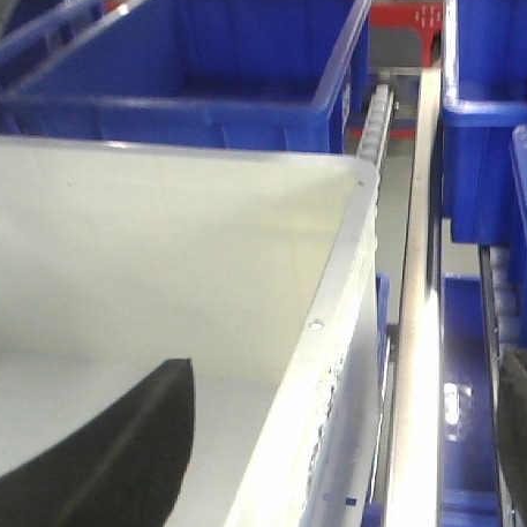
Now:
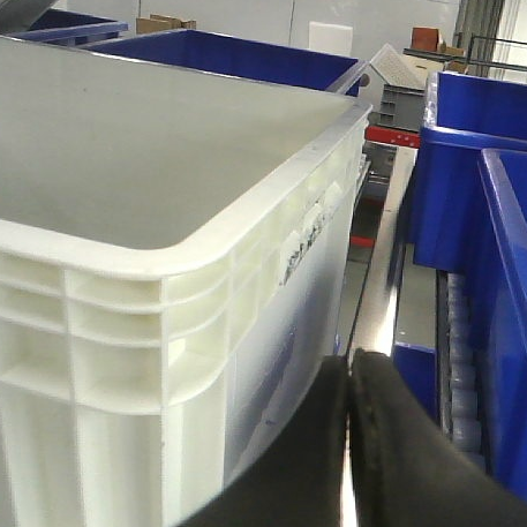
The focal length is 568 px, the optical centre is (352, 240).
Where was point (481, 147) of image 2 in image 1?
[512, 124]
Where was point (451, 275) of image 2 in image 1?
[493, 249]
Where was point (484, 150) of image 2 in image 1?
[516, 130]
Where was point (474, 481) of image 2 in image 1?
on the gripper
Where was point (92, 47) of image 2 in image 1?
[75, 49]
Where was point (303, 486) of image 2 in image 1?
on the gripper
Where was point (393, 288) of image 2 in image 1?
[433, 292]
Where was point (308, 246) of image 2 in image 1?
[332, 399]
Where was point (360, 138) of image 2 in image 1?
[370, 223]
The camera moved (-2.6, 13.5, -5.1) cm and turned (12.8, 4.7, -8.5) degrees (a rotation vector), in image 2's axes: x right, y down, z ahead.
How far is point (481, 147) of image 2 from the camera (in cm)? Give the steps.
Match in image 1: (512, 124)
Lens distortion: small
Without the rotation = (512, 124) rotated by (-12.8, -4.7, 8.5) degrees = (466, 274)
Parallax in y = 274 - 147 = 127 px
Pixels from centre = 274 - 240 = 34 px
Depth = (focal length × move down - pixels from centre × move ahead) / parallax = (568 × 13.5 - 34 × (-5.1)) / 127 = (7668 - (-173.4)) / 127 = 7841.4 / 127 = 61.7 cm
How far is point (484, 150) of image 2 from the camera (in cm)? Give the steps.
Match in image 1: (516, 130)
Lens distortion: small
Without the rotation = (516, 130) rotated by (-12.8, -4.7, 8.5) degrees = (469, 280)
Parallax in y = 280 - 150 = 130 px
Pixels from centre = 280 - 240 = 40 px
Depth = (focal length × move down - pixels from centre × move ahead) / parallax = (568 × 13.5 - 40 × (-5.1)) / 130 = (7668 - (-204)) / 130 = 7872 / 130 = 60.6 cm
